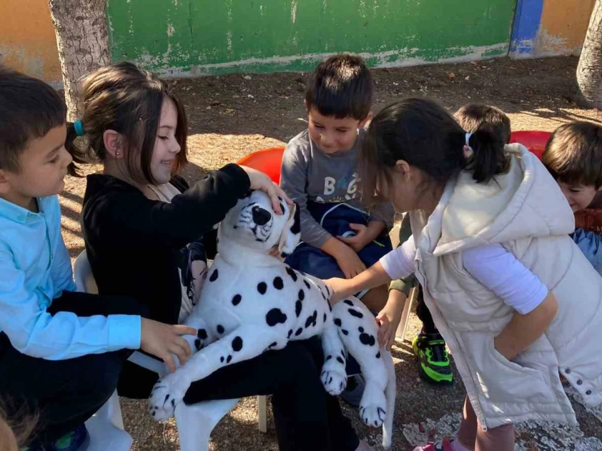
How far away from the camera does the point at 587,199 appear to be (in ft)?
8.29

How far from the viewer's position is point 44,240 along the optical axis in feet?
5.48

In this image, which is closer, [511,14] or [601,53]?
[601,53]

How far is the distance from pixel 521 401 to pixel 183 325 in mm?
1056

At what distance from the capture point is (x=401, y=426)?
8.01 ft

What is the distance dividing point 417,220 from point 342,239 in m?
0.54

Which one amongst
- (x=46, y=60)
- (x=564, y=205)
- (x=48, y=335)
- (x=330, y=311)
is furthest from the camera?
(x=46, y=60)

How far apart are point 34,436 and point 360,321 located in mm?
1082

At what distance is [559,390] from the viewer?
1.84m

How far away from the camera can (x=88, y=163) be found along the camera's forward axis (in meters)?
2.00

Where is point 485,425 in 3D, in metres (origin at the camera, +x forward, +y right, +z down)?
(1.96, 0.58, 0.64)

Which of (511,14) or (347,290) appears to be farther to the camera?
(511,14)

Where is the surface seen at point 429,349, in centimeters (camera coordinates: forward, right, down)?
(274, 57, 56)

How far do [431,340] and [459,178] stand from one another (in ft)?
3.94

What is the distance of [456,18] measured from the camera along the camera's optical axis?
773 cm

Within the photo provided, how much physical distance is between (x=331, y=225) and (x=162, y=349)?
1145 millimetres

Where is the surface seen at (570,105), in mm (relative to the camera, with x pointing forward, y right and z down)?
(6854, 2979, -1330)

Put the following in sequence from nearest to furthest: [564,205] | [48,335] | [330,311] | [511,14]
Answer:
[48,335] < [564,205] < [330,311] < [511,14]

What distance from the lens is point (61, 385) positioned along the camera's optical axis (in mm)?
1480

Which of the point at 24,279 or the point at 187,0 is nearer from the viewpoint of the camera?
the point at 24,279

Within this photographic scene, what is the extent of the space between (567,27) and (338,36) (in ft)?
10.6

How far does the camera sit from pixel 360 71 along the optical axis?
8.08 feet

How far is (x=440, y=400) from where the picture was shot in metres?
2.61
